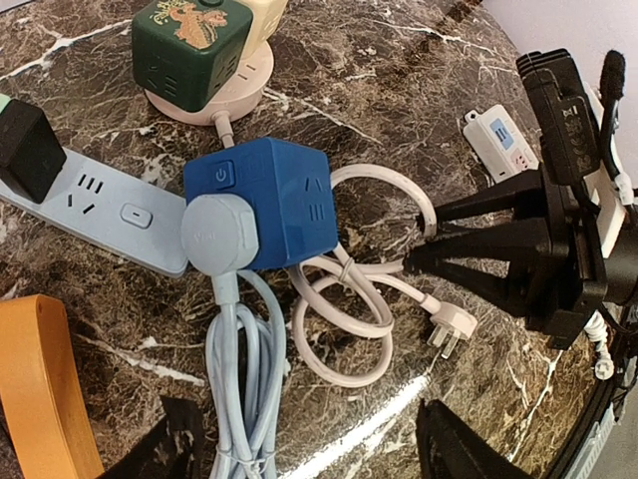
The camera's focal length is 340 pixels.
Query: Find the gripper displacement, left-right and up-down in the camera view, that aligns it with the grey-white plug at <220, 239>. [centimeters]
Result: left: 4.1cm, up: 2.9cm
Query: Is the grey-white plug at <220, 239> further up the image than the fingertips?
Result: yes
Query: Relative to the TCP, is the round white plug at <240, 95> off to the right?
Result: no
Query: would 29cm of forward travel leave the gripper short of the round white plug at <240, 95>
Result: no
